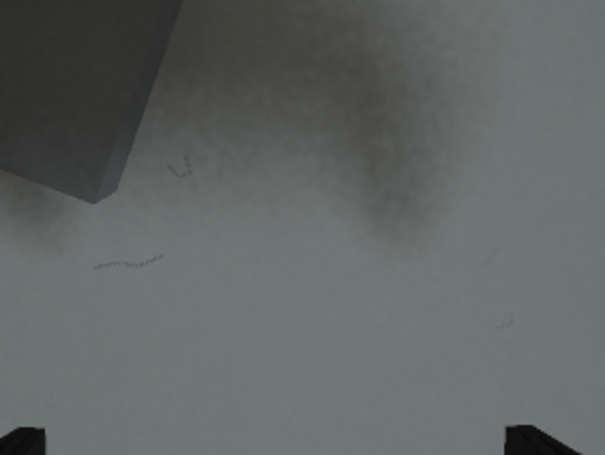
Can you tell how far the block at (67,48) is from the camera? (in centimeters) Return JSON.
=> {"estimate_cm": 17.4}
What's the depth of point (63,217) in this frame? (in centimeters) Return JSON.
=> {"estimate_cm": 20.4}
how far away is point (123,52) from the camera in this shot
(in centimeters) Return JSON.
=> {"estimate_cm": 17.4}
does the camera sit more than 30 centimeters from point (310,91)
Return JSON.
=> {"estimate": false}
